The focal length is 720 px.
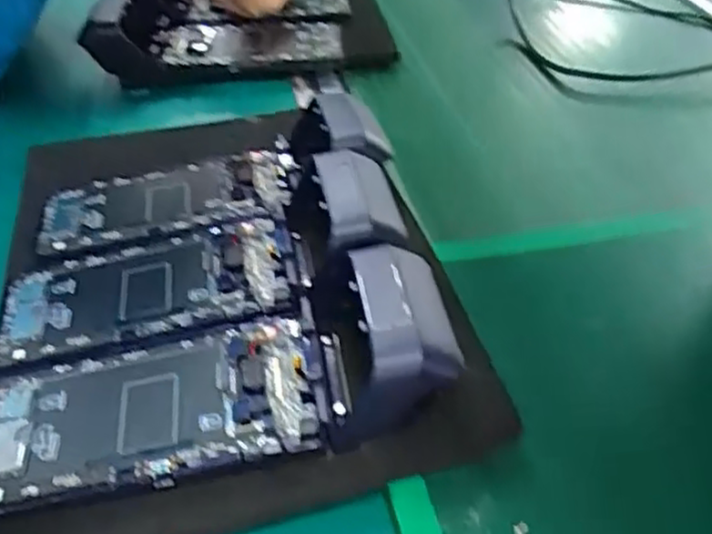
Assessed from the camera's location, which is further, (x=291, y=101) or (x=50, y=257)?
(x=291, y=101)

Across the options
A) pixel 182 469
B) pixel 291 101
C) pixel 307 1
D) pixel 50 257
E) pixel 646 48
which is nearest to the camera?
pixel 182 469

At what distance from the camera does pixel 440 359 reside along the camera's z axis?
30.0 centimetres

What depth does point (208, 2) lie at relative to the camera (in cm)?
66.8

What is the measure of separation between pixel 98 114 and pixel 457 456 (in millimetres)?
469

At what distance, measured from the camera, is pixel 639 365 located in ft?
1.249

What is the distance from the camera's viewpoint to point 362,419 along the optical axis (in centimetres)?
31.4

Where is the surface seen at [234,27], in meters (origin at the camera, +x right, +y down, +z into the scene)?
(-0.108, -0.213, 0.642)

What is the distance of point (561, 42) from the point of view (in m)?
0.797

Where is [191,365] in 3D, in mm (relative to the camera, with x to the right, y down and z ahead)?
(-80, 48, 353)

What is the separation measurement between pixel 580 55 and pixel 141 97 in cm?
50.0

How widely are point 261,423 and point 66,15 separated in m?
0.431

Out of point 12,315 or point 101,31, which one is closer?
point 12,315

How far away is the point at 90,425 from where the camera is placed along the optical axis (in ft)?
1.093

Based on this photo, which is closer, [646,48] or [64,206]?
[64,206]

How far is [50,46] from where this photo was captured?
2.003 feet

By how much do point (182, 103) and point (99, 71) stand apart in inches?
3.00

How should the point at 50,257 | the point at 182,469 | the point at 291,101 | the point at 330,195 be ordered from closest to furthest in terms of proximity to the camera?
the point at 182,469
the point at 330,195
the point at 50,257
the point at 291,101

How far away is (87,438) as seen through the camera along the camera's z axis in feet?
1.071

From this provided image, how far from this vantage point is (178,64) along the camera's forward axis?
2.011 ft

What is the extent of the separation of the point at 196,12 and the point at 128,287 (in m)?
0.360

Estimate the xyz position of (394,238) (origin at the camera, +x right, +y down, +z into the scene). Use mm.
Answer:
(19, -14, 356)

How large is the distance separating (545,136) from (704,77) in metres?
0.144
